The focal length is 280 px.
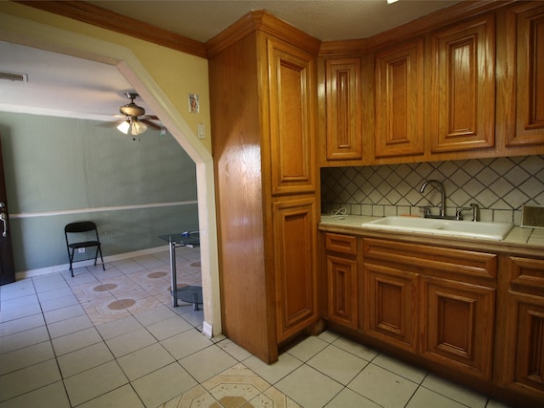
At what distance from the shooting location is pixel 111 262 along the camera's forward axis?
15.0ft

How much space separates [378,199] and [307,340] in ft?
4.39

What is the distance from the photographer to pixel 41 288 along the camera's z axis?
3.54 meters

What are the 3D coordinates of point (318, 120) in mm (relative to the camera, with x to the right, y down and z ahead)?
(368, -660, 2247)

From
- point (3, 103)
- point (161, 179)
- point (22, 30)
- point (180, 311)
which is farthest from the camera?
point (161, 179)

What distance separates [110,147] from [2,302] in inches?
99.7

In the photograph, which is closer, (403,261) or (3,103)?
(403,261)

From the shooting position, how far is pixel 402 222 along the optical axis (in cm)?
233

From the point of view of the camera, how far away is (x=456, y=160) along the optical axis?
2029 mm

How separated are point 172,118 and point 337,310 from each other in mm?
1902

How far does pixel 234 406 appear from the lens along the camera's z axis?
62.6 inches

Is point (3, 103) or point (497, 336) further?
point (3, 103)

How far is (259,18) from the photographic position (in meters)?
1.74

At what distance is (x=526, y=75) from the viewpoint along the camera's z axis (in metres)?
1.59

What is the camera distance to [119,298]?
3.16 meters

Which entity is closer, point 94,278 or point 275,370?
point 275,370

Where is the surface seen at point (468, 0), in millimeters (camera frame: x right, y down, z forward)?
(1141, -1183, 1670)

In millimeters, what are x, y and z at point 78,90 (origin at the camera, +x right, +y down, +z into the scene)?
(-2241, -1319, 3210)

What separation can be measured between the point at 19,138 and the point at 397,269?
4.91 meters

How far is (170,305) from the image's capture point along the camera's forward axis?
2941 millimetres

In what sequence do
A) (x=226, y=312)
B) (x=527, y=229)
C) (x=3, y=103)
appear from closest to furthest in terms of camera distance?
(x=527, y=229)
(x=226, y=312)
(x=3, y=103)

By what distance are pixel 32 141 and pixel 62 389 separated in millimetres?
3608

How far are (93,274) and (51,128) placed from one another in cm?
221
